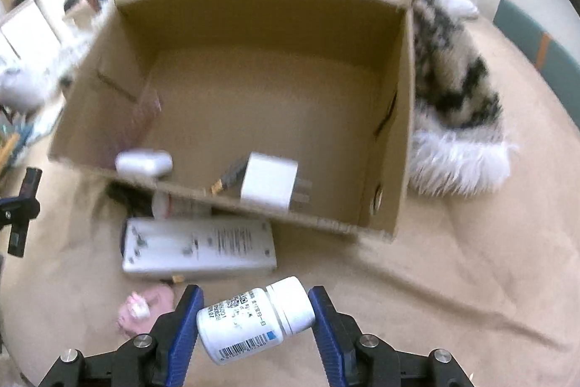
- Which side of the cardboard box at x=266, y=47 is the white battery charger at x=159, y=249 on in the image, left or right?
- left
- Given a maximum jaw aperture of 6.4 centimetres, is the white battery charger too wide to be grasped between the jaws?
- no
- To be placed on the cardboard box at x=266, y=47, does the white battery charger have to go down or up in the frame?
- up
